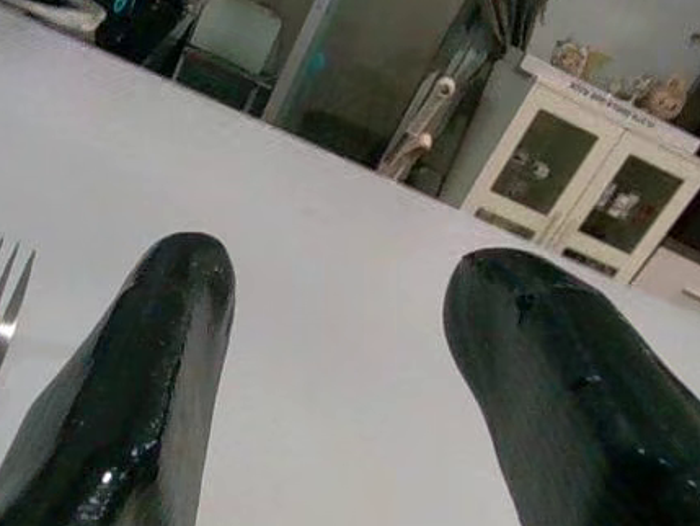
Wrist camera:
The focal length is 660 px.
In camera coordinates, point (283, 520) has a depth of 217 millimeters.
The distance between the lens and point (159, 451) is 60 millimeters.
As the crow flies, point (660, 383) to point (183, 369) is 49 millimeters.
